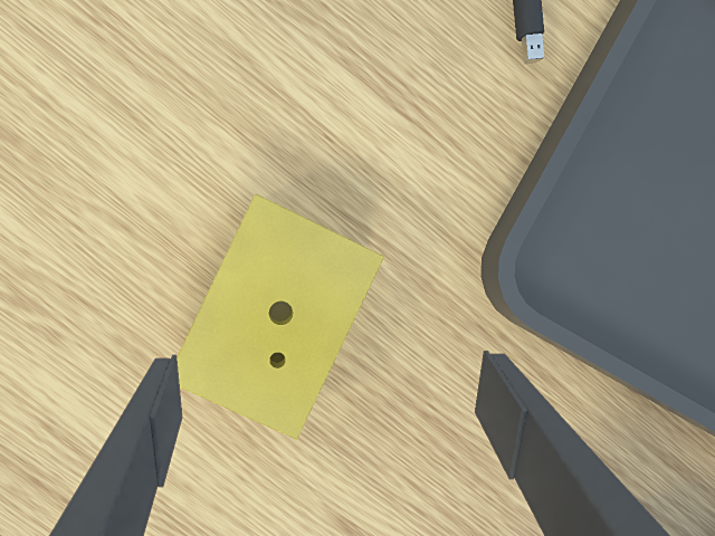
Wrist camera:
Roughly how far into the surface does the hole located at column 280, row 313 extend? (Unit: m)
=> 0.012 m
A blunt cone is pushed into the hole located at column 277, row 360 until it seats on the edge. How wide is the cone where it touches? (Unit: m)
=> 0.007 m
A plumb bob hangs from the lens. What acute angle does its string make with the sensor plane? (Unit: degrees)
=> 80 deg
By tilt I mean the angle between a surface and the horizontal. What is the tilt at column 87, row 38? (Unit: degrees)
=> 0 deg
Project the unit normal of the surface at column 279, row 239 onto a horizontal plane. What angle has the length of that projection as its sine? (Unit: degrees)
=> 0 deg
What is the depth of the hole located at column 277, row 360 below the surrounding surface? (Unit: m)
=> 0.011 m
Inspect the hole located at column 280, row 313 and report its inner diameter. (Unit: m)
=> 0.010 m
